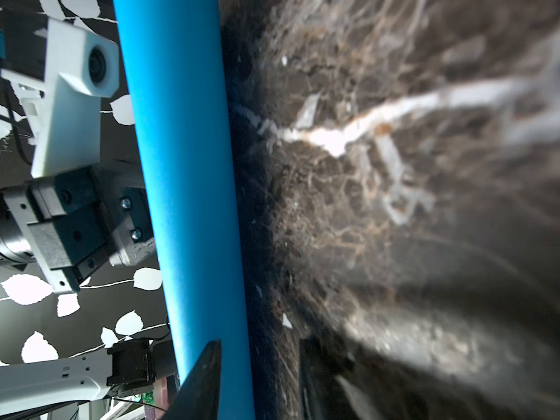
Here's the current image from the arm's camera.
The curled paper located at (185,182) lies at roughly 9.0 cm from the camera.
The distance separating the curled paper located at (185,182) and point (56,354) is roughly 85.9 cm.
Point (56,354) sits deeper in the scene than point (35,211), by 48.0 cm.
The distance of point (35,211) from point (78,220) is about 1.8 cm.
